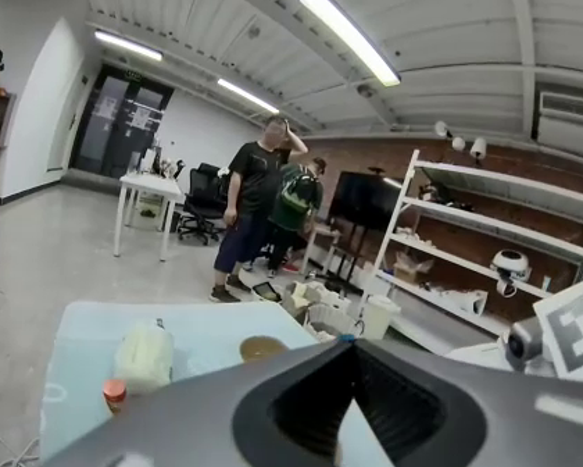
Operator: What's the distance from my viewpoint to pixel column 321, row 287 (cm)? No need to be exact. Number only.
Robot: 225
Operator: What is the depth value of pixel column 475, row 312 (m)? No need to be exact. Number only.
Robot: 1.29
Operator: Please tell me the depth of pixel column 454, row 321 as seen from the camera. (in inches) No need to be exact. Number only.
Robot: 70
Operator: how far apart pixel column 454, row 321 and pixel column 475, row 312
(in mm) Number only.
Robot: 610
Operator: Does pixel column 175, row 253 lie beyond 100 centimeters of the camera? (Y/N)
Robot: Y
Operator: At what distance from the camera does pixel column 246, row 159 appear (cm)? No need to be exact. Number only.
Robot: 164
